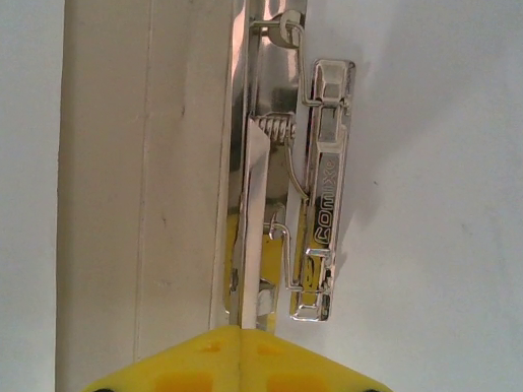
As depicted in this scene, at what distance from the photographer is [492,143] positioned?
0.358 feet

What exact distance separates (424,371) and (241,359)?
0.226 feet

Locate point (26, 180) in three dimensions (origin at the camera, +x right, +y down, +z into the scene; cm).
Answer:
(-5.8, -0.4, 9.4)

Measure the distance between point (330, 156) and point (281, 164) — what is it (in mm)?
12

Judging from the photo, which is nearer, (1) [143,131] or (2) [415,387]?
(1) [143,131]

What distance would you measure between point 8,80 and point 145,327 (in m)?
0.070

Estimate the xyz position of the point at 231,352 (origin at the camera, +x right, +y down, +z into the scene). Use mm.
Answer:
(-6, 30, 77)

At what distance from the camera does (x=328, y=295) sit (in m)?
0.110

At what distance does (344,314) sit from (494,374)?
0.161 feet

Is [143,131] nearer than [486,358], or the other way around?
[143,131]

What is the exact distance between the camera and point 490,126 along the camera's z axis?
108mm

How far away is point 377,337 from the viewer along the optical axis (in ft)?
0.374

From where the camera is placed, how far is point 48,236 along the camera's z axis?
9.7 cm

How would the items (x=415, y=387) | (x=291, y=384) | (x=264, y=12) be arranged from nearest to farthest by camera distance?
(x=291, y=384) → (x=264, y=12) → (x=415, y=387)

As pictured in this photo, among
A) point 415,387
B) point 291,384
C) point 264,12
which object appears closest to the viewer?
point 291,384

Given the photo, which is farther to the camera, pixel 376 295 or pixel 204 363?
pixel 376 295

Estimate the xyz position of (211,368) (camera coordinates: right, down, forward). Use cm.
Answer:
(-0.9, 3.1, 7.1)

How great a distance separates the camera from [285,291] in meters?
0.109

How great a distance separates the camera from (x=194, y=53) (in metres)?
0.093

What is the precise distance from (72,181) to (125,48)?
1.36 inches

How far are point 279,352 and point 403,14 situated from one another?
0.086 m

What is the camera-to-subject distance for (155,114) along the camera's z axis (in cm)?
9.5

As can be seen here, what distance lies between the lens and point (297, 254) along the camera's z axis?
0.348ft
